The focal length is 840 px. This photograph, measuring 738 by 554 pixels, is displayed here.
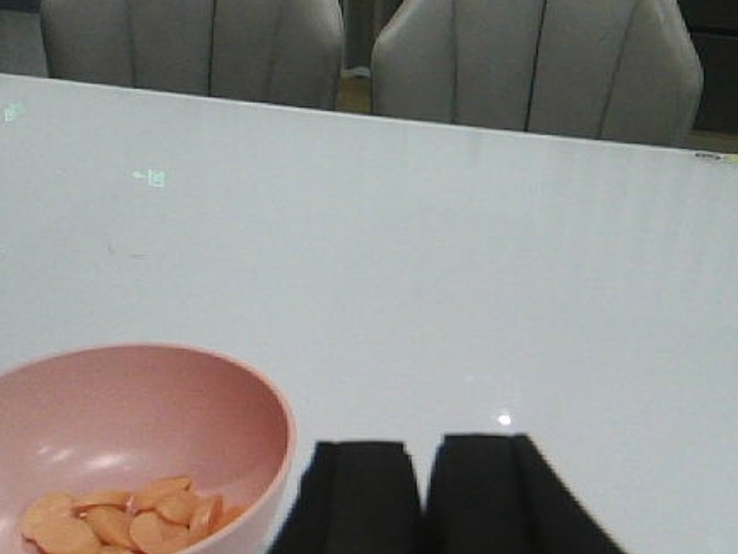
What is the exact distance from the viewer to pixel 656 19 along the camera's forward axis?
1159mm

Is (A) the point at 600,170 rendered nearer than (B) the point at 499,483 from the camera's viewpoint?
No

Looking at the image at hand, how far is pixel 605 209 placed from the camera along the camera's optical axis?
0.705 meters

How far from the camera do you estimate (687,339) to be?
1.693ft

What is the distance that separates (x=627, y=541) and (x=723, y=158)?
59.6 centimetres

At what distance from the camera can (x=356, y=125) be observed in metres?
0.883

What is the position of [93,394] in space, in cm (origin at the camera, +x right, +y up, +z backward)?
(-12.1, -5.1, -37.6)

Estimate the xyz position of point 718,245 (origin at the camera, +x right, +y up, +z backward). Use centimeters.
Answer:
(27.2, 2.5, -64.7)

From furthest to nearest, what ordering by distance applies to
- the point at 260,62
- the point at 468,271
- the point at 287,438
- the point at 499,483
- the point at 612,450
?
the point at 260,62 → the point at 468,271 → the point at 612,450 → the point at 287,438 → the point at 499,483

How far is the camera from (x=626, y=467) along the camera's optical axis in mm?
404

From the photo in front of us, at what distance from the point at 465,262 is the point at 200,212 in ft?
0.690

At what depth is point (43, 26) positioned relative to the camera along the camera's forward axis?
4.262ft

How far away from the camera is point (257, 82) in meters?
1.355

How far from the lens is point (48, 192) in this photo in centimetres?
67.3

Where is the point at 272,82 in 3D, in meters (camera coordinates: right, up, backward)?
(-0.152, 0.306, -1.333)

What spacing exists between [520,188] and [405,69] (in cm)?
53.0

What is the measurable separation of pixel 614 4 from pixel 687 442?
93.4 cm

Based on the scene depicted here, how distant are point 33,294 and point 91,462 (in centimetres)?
18.7

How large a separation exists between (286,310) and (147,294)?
0.088 metres

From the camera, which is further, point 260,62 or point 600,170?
point 260,62

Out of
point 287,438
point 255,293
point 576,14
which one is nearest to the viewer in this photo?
point 287,438

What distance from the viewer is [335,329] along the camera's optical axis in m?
0.507

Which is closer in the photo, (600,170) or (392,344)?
(392,344)
